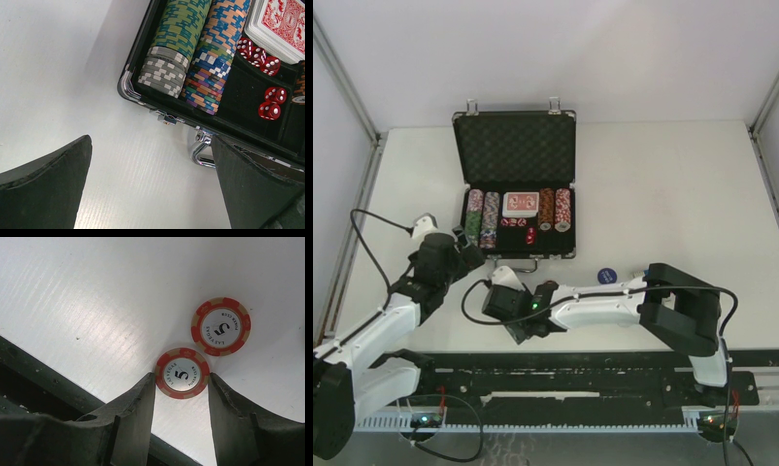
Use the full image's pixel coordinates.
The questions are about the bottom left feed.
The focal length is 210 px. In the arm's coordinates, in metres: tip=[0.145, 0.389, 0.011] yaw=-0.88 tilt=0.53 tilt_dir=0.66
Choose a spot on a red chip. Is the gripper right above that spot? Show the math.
Red chip: at (182, 373)
Where the gripper would land: (182, 376)
Error right in the picture ≈ 0.001 m
Error up in the picture ≈ 0.002 m
Picture right, in the arm's axes = (cos(yaw), sin(yaw)) = (cos(-0.88), sin(-0.88)) = (0.637, -0.771)
Picture up, in the arm's axes = (-sin(yaw), cos(yaw)) = (0.771, 0.637)
Move = error right × picture right + error up × picture up = 0.001 × (0.637, -0.771) + 0.002 × (0.771, 0.637) = (0.002, 0.001) m
Goal = tip + move = (0.145, 0.389) + (0.002, 0.001) = (0.147, 0.390) m
Length of the move = √(0.002² + 0.001²) = 0.002 m
Lined up (within 0.02 m)? 0.002 < 0.02, so yes
